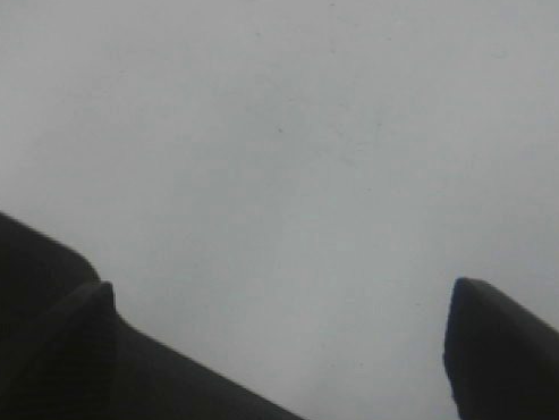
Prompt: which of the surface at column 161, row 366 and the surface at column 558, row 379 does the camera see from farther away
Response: The surface at column 161, row 366.

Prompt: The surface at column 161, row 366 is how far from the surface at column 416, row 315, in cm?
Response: Roughly 17 cm.

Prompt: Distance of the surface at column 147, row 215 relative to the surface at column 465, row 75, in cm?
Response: Roughly 26 cm.

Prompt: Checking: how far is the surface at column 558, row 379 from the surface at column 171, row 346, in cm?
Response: Roughly 31 cm.

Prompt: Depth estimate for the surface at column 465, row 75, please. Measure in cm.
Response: Roughly 44 cm.

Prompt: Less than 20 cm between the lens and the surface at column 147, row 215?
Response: No.

